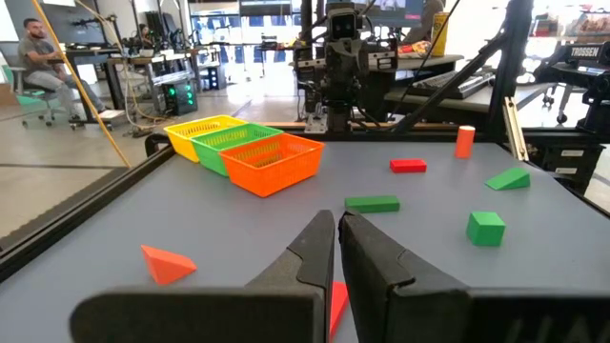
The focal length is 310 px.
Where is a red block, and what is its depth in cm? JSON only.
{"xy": [401, 166], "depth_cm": 55.2}
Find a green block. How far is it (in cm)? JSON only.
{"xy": [486, 224], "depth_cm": 35.2}
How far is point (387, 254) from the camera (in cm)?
7.2
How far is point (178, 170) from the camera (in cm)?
59.0
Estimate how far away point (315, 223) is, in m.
0.094
